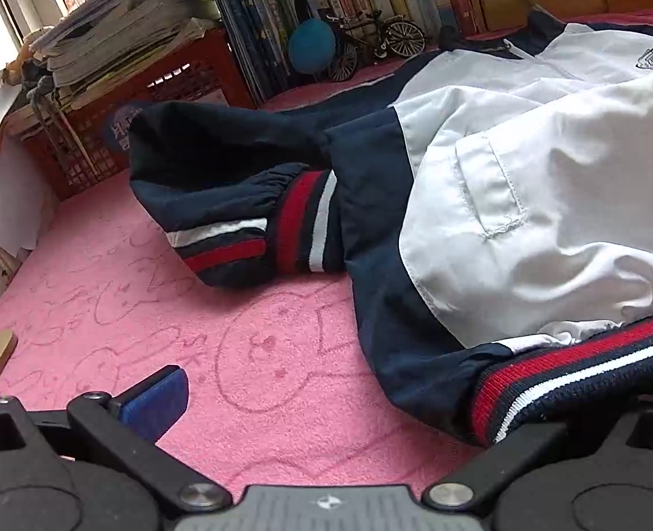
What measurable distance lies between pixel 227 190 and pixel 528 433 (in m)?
0.231

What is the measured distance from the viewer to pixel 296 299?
236 millimetres

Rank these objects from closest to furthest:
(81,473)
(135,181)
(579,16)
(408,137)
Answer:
(81,473), (408,137), (135,181), (579,16)

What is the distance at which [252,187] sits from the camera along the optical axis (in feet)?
0.873

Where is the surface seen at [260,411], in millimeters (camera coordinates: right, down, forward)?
(-30, 67, 185)

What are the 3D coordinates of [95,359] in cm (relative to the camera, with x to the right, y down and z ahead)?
(-16.1, 6.5, 26.0)

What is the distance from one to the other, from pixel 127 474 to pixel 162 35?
535mm

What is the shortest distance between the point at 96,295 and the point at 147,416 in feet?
0.879

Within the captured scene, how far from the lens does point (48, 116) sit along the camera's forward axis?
0.515 meters

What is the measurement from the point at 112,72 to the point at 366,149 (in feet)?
1.346

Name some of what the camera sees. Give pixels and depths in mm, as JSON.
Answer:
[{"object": "model bicycle", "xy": [375, 42], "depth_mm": 563}]

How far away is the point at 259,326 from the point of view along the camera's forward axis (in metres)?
0.230

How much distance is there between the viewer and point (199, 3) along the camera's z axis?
20.26 inches

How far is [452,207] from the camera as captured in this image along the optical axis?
16.7 cm

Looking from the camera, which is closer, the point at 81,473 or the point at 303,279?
the point at 81,473

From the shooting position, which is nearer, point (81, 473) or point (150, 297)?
point (81, 473)

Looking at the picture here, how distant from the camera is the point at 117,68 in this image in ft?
1.514

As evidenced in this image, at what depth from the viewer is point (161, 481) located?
0.066m
